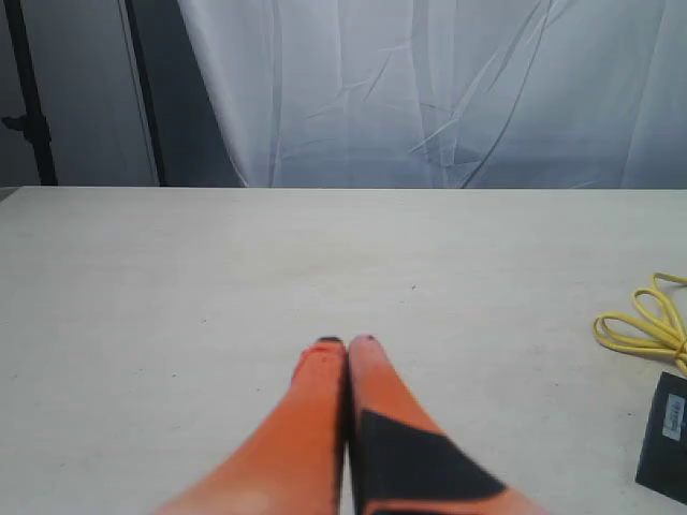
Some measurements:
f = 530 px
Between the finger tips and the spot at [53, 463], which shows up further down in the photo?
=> the spot at [53, 463]
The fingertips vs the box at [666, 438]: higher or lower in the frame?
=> higher
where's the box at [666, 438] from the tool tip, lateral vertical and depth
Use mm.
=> 179mm to the right; 139mm down; 137mm forward
